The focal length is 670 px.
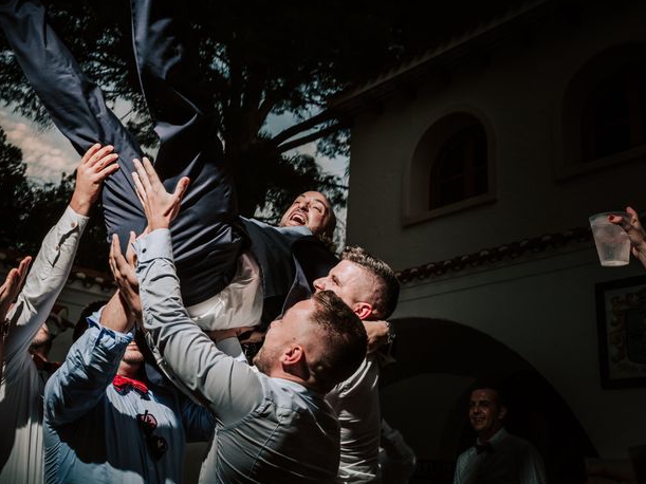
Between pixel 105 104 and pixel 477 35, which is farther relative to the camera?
pixel 477 35

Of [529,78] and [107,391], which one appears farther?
[529,78]

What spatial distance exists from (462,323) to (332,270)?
186 inches

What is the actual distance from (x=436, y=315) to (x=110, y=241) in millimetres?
5233

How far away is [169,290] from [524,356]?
5.25m

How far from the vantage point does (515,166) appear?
7.44 metres

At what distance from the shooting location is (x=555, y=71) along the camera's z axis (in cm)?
735

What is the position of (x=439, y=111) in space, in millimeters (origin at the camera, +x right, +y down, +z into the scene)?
(1468, -1648, 8466)

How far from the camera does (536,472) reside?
15.4 ft

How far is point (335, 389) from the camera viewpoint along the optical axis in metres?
2.23

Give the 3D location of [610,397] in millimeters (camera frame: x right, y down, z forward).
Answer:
(2408, 1306, 5606)

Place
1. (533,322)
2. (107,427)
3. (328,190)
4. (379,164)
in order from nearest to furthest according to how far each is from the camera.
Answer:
(107,427) < (533,322) < (379,164) < (328,190)

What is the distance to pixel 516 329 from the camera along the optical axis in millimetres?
6542

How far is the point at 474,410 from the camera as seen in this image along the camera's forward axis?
532cm

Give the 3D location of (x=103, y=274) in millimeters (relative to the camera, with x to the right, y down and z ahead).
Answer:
(-2889, 424, 8823)

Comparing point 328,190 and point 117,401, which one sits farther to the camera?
point 328,190

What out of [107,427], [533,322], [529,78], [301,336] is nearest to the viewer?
[301,336]

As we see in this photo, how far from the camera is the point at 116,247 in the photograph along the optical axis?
2061 mm

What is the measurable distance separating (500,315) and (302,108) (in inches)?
225

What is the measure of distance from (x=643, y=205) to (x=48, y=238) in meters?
5.43

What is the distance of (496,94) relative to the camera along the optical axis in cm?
790

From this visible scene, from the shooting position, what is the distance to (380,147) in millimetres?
9179

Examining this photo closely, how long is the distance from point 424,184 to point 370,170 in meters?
0.94
